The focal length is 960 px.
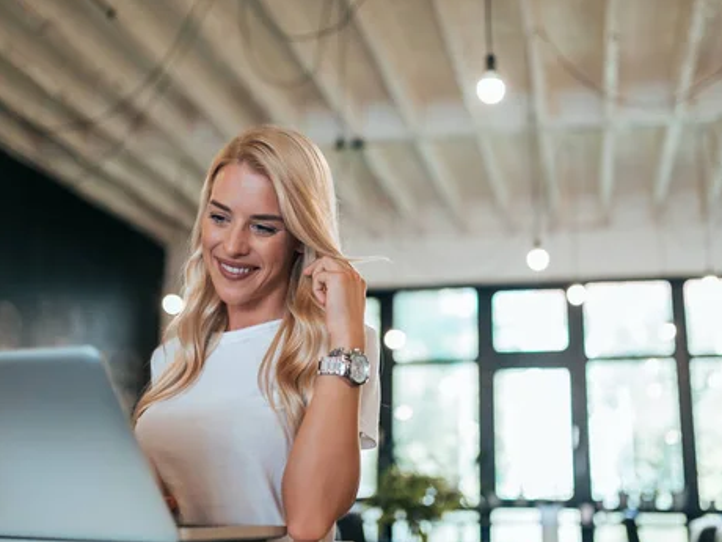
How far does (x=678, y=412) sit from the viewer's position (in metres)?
8.98

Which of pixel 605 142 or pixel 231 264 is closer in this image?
pixel 231 264

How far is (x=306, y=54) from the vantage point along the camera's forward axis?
5901 mm

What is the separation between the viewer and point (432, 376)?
31.7ft

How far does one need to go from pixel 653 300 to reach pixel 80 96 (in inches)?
222

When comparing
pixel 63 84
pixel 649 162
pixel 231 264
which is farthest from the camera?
pixel 649 162

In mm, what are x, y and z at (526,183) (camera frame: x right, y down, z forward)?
(1539, -817, 8934)

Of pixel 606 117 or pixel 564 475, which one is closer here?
pixel 606 117

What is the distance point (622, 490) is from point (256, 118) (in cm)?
480

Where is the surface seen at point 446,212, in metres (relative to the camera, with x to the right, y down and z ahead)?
(0.85, -0.58, 9.59)

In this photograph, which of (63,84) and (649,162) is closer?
(63,84)

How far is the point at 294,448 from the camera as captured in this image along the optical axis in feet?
2.87

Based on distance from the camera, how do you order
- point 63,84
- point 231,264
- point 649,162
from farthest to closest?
1. point 649,162
2. point 63,84
3. point 231,264

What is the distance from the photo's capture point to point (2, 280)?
677 cm

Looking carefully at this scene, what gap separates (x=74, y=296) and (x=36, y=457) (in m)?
7.37

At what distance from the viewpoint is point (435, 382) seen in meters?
9.65

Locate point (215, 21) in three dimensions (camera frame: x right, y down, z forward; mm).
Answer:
(-828, -1423, 5487)

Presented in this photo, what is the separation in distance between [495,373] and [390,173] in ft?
8.10

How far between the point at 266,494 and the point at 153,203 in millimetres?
8213

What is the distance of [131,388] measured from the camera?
8.82 metres

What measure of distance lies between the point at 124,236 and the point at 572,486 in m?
4.77

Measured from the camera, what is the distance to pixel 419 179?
9.02 metres

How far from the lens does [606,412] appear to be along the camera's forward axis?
30.2ft
